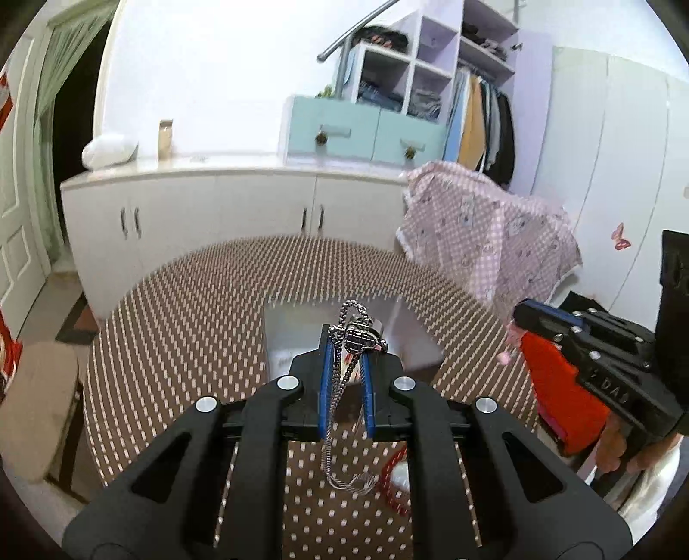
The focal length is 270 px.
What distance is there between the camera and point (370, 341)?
0.10 meters

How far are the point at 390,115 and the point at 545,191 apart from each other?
93.8 cm

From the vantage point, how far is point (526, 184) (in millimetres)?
1191

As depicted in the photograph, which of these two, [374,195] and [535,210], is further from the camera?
[374,195]

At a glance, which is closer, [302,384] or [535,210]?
[302,384]

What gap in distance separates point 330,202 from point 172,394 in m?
0.92

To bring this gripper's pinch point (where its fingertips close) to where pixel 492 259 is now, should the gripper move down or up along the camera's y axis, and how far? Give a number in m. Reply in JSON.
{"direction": "up", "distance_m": 0.055}

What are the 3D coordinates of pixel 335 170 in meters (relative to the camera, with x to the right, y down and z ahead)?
(-0.041, -0.376, 1.000)

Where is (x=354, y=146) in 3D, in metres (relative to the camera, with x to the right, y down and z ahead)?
(0.035, -0.500, 1.037)

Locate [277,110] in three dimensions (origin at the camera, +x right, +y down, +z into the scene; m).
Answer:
(-0.348, -0.782, 1.146)

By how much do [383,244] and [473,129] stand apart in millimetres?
728

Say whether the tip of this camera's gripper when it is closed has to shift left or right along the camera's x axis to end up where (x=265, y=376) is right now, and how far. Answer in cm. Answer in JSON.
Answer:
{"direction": "left", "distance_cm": 7.8}

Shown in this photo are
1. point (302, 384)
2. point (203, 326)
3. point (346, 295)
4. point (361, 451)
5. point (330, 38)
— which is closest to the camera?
point (302, 384)

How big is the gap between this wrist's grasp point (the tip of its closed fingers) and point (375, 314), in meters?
0.12

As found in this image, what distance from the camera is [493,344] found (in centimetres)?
31.7

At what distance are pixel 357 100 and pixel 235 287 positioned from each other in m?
0.96

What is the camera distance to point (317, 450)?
0.17 meters

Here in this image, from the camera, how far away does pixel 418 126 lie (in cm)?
105.8

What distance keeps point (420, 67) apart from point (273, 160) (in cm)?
81.6

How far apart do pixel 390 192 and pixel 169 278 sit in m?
0.93

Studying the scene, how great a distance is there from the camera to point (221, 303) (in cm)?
31.3

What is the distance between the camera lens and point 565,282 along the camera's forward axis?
1.01 metres

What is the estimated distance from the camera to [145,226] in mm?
804

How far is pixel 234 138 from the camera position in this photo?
1.15 metres

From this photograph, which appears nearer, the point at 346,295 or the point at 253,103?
the point at 346,295

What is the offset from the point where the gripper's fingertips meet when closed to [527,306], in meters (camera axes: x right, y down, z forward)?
(0.120, -0.008, 0.015)

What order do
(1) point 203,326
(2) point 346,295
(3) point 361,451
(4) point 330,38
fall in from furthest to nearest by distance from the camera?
(4) point 330,38
(2) point 346,295
(1) point 203,326
(3) point 361,451
